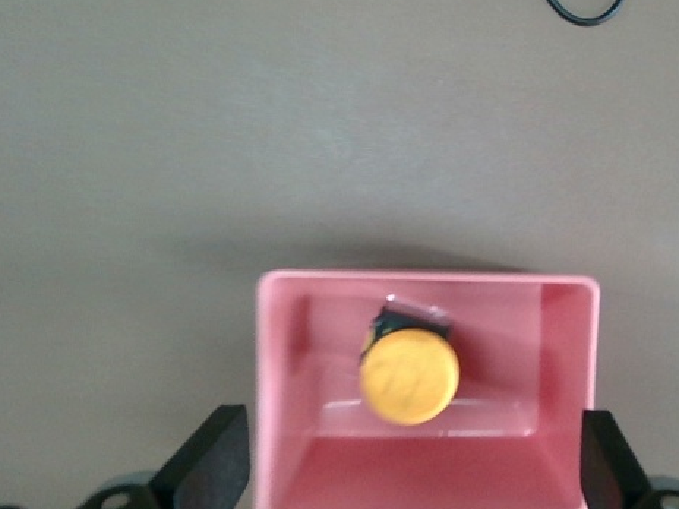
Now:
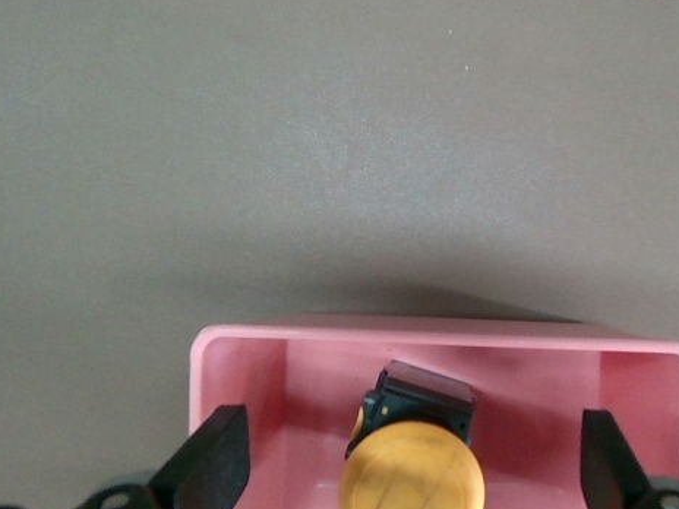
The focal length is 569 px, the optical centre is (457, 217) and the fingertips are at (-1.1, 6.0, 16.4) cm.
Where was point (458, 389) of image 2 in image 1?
[438, 316]
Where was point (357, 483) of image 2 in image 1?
[373, 369]
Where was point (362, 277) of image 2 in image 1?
[364, 239]
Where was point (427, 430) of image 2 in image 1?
[419, 333]
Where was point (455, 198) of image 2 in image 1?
[434, 180]
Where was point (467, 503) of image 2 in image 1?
[447, 378]
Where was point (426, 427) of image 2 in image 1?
[419, 332]
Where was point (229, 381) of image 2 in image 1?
[282, 310]
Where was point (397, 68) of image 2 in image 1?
[387, 81]
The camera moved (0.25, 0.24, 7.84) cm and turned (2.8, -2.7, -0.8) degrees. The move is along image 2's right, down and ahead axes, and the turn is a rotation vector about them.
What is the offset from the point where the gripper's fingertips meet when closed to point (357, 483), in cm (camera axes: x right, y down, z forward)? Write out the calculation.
In image 1: (373, 369)
Lens distortion: small
Corrected for the turn = (373, 369) rotated by (-2.8, 2.7, 0.8) degrees = (397, 397)
Shift in y = 397 - 483 = -86 px
Pixels from centre = 397 - 217 = 180 px
Depth = (focal length · move down - pixels from centre · move ahead) / shift = (569 · 0.24 - 180 · 7.84) / (-86) = (136.56 - 1411.2) / (-86) = -1274.64 / (-86) = 14.8 cm
Right of the camera = (x - centre x) · depth / focal length = (357 - 457) · 14.8 / 569 = -2.6 cm
Down from the camera = (y - centre y) · depth / focal length = (483 - 217) · 14.8 / 569 = 6.9 cm
From the fingertips = (right, down, depth) - fingertips = (-2.6, 6.9, 14.8) - (-1.1, 6.0, 16.4) = (-1.5, 0.9, -1.6) cm
Would the fingertips close on that exact spot? yes
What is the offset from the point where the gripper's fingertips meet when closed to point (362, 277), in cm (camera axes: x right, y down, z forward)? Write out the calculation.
In image 1: (364, 239)
Lens distortion: small
Corrected for the turn = (364, 239) rotated by (-2.8, 2.7, 0.8) degrees = (391, 266)
Shift in x = 391 - 362 = 29 px
Pixels from centre = 391 - 457 = -66 px
Depth = (focal length · move right - pixels from centre · move ahead) / shift = (569 · 0.25 - (-66) · 7.84) / 29 = (142.25 - (-517.44)) / 29 = 659.69 / 29 = 22.7 cm
Right of the camera = (x - centre x) · depth / focal length = (362 - 457) · 22.7 / 569 = -3.8 cm
Down from the camera = (y - centre y) · depth / focal length = (277 - 217) · 22.7 / 569 = 2.4 cm
From the fingertips = (right, down, depth) - fingertips = (-3.8, 2.4, 22.7) - (-1.1, 6.0, 16.4) = (-2.7, -3.6, 6.3) cm
Would the fingertips close on that exact spot? no
